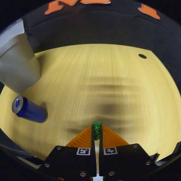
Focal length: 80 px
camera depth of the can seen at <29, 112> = 6 in
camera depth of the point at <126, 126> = 8 in
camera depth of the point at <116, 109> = 9 in
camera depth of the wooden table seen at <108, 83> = 11 in
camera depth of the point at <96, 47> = 17 in
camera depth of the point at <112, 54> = 15 in
